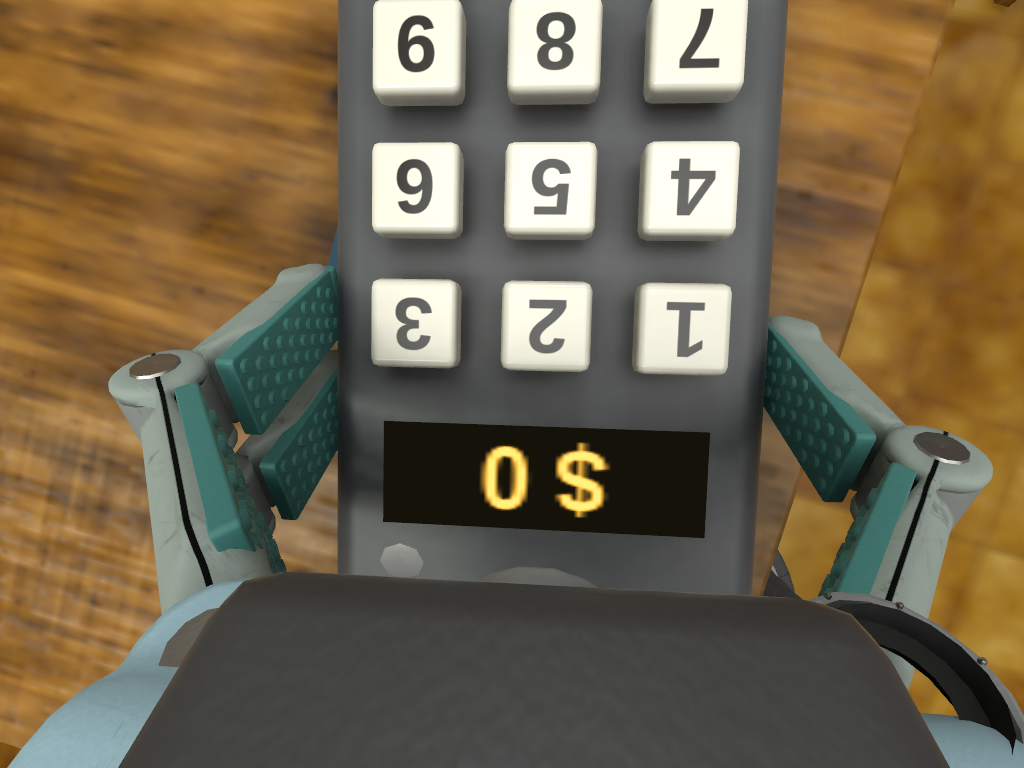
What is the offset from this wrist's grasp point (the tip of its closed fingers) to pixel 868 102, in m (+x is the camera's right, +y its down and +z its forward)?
(0.102, -0.078, 0.019)

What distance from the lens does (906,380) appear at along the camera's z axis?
3.314 feet

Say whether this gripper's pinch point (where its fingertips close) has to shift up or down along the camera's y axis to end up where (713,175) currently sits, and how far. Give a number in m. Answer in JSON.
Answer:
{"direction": "up", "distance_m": 0.035}

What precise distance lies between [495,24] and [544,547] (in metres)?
0.13

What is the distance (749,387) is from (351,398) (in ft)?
0.32

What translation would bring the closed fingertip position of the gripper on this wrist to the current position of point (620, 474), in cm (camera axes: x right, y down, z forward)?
(1.7, 3.1, -1.3)

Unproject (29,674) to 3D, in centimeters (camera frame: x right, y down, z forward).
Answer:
(-18.3, 11.0, 18.4)

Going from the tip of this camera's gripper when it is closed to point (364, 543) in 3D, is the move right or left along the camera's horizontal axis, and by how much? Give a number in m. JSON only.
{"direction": "left", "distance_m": 0.047}

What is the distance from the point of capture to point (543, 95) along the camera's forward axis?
10.6 centimetres

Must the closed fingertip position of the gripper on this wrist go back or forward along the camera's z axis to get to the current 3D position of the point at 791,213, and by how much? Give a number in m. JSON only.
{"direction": "forward", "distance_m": 0.022}

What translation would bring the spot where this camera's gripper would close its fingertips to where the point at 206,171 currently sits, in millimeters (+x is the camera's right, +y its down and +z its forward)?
(-114, -64, 35)

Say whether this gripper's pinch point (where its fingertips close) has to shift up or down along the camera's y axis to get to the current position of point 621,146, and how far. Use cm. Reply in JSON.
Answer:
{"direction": "up", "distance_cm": 4.7}

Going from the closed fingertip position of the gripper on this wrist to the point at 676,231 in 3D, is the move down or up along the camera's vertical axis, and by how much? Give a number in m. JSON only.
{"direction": "up", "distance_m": 0.024}

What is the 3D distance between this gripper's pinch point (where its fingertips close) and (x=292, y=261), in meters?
0.10

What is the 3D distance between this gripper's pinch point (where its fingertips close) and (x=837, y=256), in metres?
0.10

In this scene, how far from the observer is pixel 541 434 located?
0.12m

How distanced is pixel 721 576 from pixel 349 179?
134mm

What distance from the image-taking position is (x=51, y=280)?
0.569ft

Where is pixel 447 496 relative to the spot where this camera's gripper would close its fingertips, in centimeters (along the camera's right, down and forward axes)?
(-2.5, 3.7, -1.0)

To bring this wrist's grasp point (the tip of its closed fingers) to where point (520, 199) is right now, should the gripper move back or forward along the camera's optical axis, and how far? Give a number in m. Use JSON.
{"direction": "back", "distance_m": 0.027}
